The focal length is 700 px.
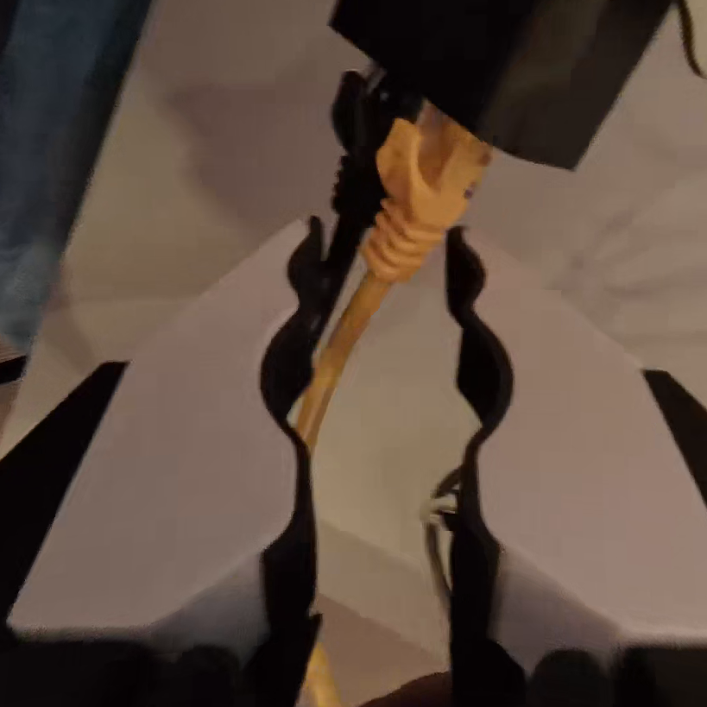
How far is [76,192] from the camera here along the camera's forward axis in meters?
0.36

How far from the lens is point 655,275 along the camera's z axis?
0.29 meters

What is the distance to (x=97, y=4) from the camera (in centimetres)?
32.5

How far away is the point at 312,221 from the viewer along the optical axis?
5.48 inches

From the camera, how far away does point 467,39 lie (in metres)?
0.09

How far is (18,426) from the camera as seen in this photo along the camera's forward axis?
0.37 m

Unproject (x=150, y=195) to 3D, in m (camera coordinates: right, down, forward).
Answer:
(-0.094, -0.075, 0.324)

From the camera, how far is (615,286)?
29.3 cm

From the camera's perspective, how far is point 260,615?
0.241 ft

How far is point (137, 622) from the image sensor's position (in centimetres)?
6.6
